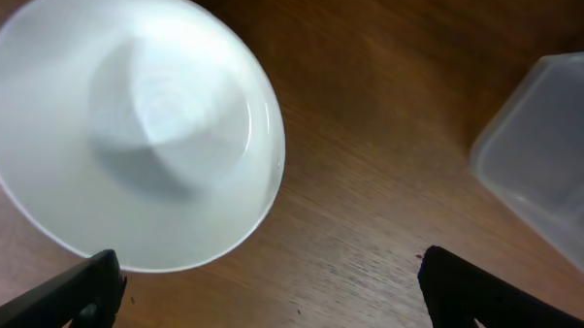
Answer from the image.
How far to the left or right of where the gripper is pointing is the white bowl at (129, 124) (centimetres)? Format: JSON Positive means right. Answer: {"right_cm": -7.8}
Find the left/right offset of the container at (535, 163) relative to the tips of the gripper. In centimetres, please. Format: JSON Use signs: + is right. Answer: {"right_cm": 14.7}
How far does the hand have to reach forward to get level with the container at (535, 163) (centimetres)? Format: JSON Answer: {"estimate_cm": 8.4}
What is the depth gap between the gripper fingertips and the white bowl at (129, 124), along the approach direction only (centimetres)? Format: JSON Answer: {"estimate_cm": 8.8}
